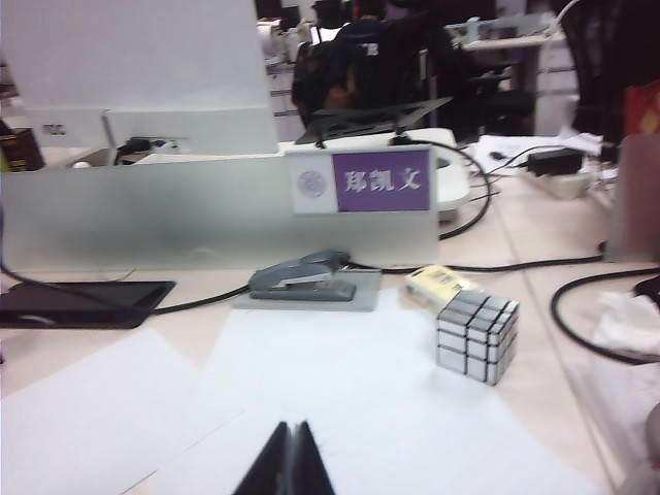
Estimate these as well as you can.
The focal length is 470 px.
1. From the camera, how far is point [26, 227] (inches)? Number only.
28.2
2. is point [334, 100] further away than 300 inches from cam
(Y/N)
N
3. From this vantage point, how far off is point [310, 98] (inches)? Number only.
120.4
